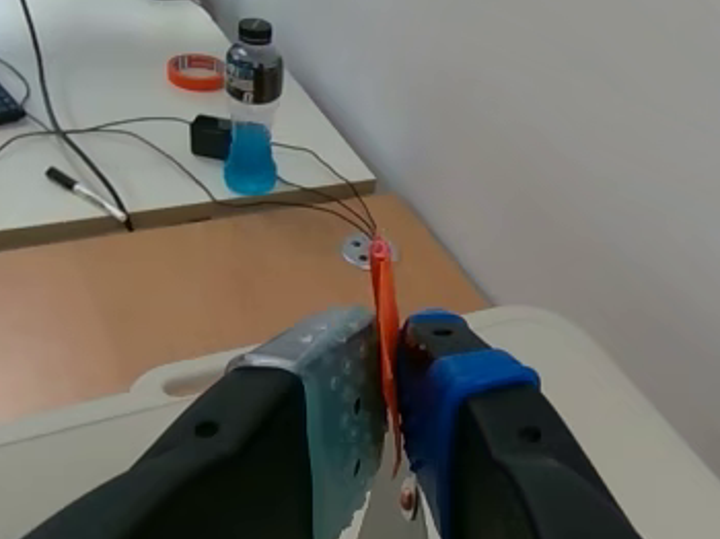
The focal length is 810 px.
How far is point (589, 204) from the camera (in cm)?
82.9
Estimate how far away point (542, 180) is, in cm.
88.4
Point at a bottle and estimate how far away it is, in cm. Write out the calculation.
Position in the image: (256, 68)
Edge pixels: (252, 194), (256, 19)
Apparent size = sqrt((256 - 252)^2 + (194 - 19)^2) = 175 px
Actual size ≈ 22.2 cm
Depth = focal length * actual size / apparent size = 810 * 22.2 / 175 = 102.8 cm
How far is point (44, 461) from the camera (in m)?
0.465
